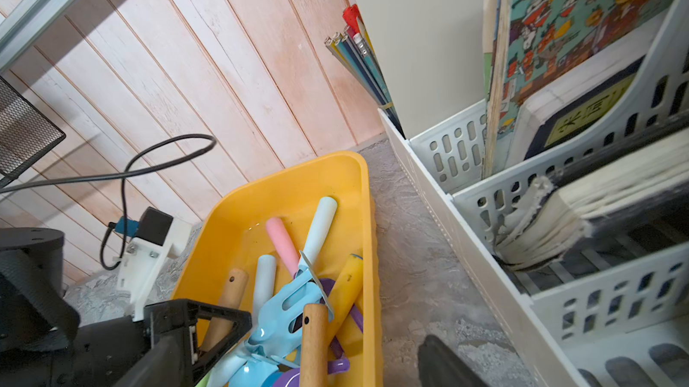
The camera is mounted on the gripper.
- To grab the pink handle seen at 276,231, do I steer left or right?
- Left.
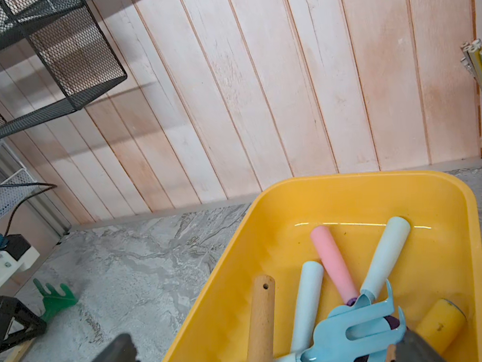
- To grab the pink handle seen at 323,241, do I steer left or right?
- Right.
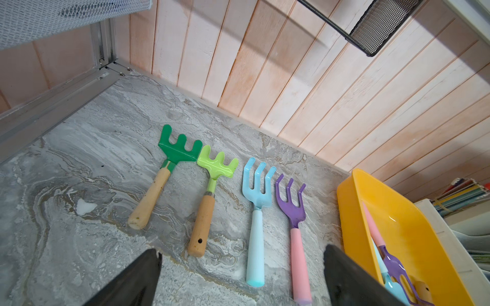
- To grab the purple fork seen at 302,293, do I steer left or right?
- Right.
